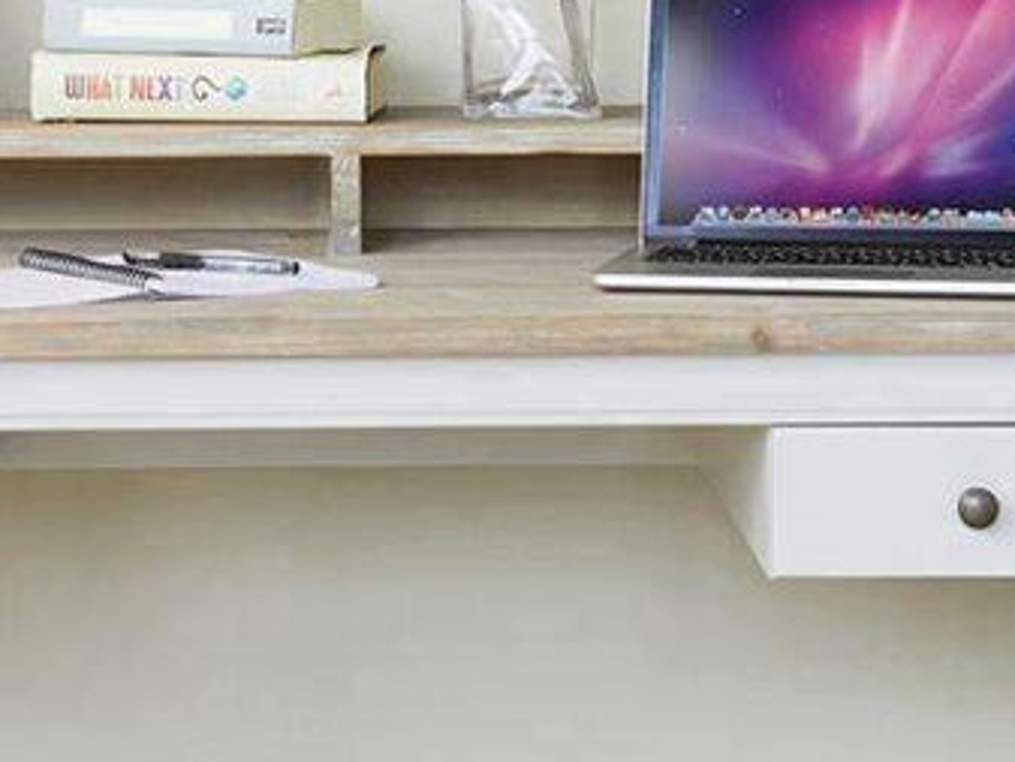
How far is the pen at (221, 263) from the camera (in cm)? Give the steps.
Edge pixels: (123, 261), (301, 262)
Physical span across the line of sight ≈ 12.2 cm
Span in pixels = √((301 − 123)² + (262 − 261)²) = 178 px
Focal length ≈ 3440 px
Distance = focal length × physical span ÷ span in pixels = 3440 × 12.2 ÷ 178 = 235.8 cm
